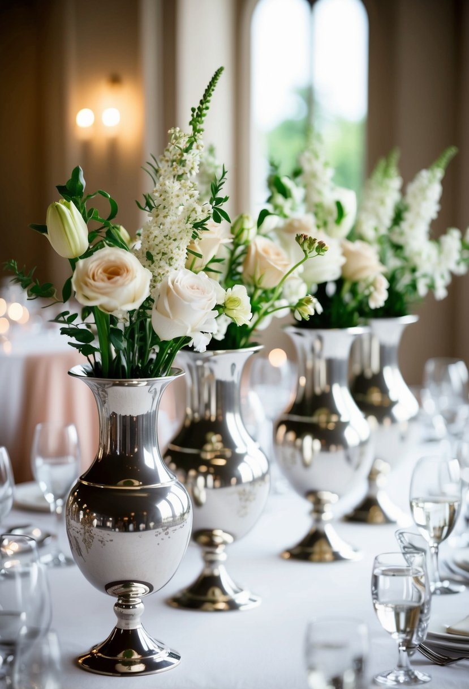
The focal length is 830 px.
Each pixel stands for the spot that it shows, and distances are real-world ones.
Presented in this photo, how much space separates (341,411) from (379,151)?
17.3ft

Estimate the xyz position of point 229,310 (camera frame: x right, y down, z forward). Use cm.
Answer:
(-1, -4, 109)

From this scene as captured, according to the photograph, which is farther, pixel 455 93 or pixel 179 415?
pixel 455 93

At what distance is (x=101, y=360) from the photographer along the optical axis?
1.07m

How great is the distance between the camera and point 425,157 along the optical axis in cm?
614

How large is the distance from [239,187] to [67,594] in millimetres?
5967

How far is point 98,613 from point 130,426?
0.33 meters

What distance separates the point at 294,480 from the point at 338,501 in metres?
0.09

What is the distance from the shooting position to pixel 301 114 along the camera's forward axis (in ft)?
23.4

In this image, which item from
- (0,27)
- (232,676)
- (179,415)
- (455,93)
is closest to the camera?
(232,676)

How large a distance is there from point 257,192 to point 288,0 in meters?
1.59

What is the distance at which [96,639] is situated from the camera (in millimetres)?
1127

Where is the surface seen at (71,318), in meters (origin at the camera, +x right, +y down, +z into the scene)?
(-0.21, -0.03, 1.04)

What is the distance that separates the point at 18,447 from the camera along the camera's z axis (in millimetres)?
3734

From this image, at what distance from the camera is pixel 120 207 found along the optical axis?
6.91 meters

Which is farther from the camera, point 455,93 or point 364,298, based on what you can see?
point 455,93

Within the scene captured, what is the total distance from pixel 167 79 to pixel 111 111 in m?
0.64

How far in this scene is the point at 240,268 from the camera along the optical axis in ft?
4.75

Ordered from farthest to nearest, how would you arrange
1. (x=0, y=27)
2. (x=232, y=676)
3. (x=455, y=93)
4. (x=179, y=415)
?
(x=0, y=27)
(x=455, y=93)
(x=179, y=415)
(x=232, y=676)

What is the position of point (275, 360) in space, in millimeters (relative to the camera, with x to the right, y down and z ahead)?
(109, 42, 2205)

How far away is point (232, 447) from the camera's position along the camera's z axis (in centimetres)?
130

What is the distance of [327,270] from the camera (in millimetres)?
1414

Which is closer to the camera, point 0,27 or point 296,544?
point 296,544
